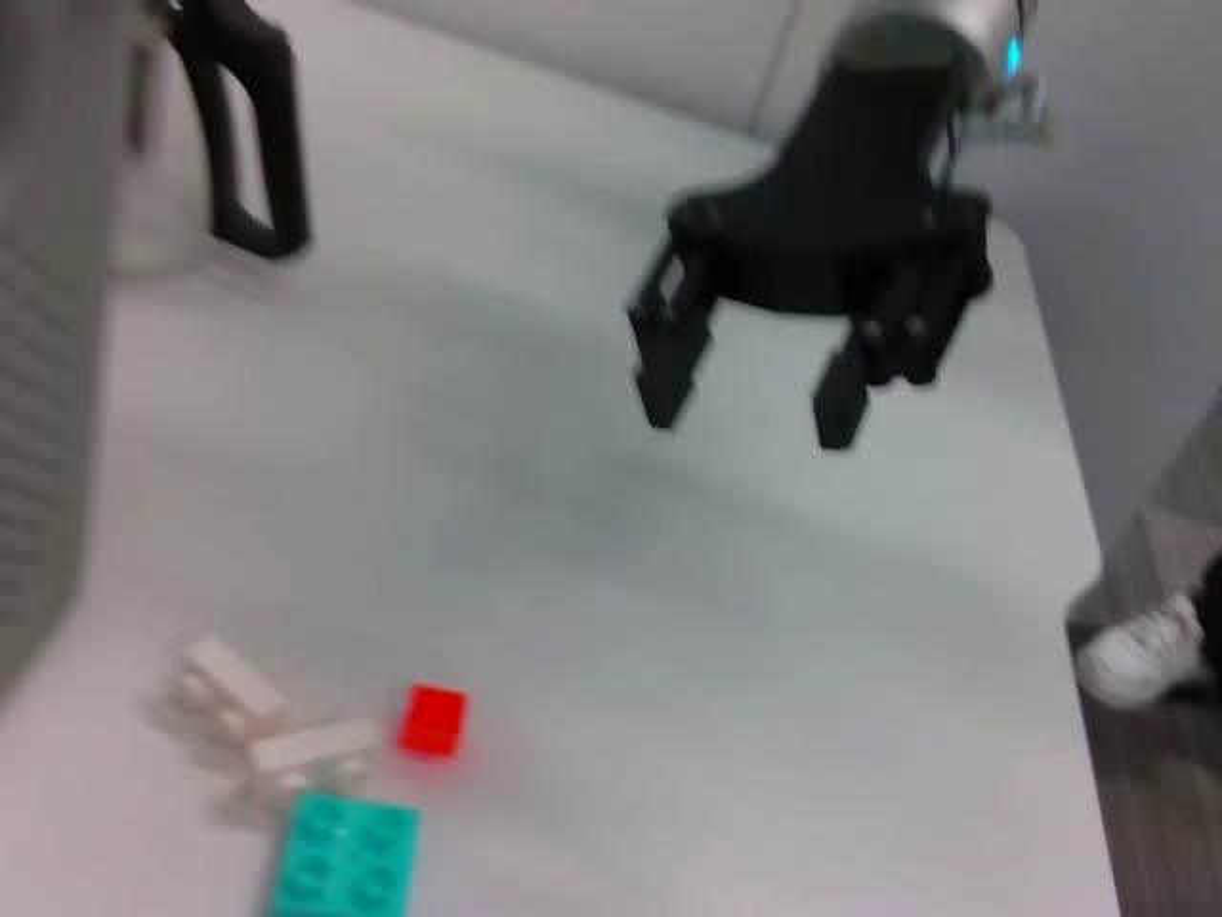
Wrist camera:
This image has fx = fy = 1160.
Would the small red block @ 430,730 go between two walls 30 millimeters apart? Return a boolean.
true

